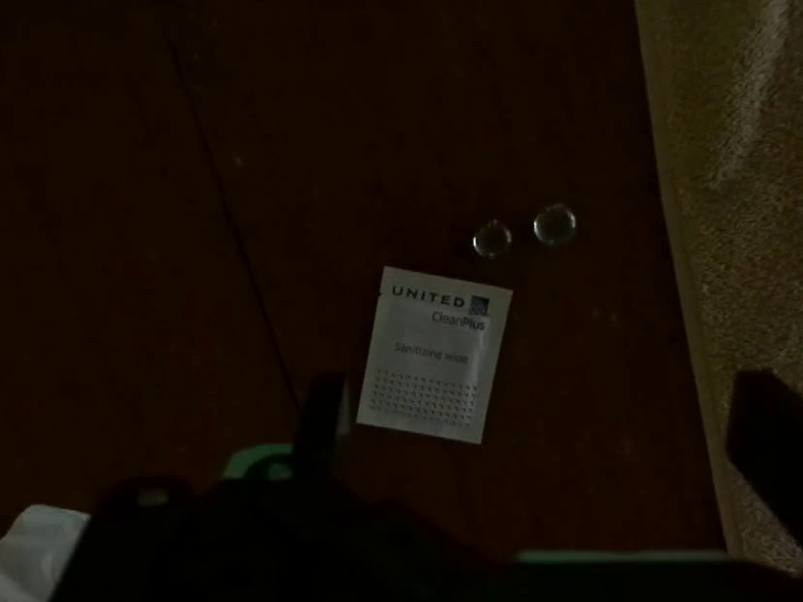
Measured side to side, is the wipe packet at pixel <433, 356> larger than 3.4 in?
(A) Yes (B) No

B

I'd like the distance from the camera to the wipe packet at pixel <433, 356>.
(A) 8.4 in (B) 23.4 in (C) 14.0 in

C

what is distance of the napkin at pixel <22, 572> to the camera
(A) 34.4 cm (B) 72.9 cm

A

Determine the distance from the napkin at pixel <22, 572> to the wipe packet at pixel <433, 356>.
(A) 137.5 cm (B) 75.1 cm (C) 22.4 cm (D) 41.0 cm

C

